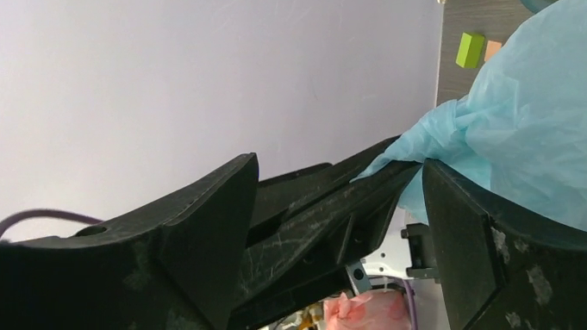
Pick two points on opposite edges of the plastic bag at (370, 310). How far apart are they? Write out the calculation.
Physical size ≈ 18.0 cm
Edge pixels: (324, 310), (406, 310)
Size in the image = 406 − 324 = 82 px
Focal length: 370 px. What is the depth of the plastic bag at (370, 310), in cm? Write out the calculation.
Distance from the camera = focal length × physical size / size in the image = 370 × 18.0 / 82 = 81.2 cm
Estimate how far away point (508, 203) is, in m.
0.096
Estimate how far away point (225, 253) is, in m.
0.114
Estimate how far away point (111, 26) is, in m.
0.603
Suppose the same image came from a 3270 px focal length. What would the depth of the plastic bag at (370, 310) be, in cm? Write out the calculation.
Distance from the camera = focal length × physical size / size in the image = 3270 × 18.0 / 82 = 717.8 cm
